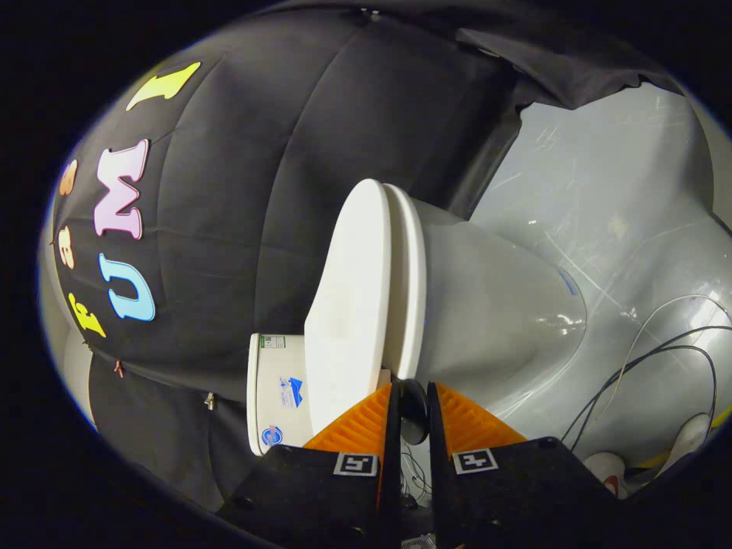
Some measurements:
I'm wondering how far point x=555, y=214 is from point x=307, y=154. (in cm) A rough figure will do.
60 cm
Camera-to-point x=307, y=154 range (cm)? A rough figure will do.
55 cm
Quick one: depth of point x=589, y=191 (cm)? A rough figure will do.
35 cm
